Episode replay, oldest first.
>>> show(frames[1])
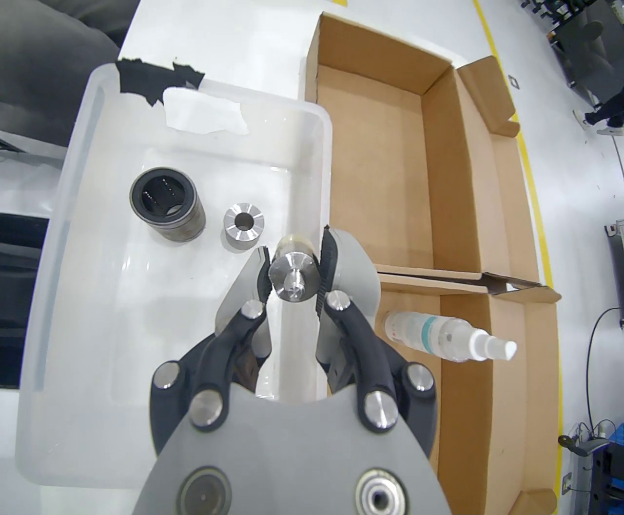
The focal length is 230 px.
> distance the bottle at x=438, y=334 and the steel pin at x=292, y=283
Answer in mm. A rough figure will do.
184
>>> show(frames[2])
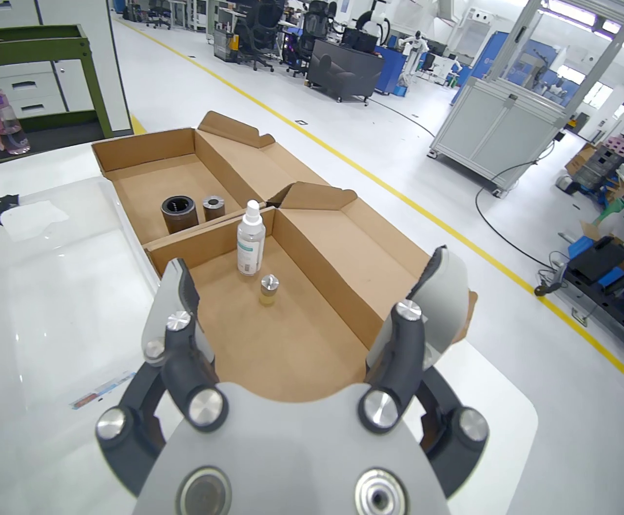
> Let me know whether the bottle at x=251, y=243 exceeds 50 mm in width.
No.
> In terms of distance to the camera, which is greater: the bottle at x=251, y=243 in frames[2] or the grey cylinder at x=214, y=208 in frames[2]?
grey cylinder
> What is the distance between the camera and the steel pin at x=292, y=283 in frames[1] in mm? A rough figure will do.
106
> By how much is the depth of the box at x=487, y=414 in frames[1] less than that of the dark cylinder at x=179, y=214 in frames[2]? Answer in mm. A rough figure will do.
117
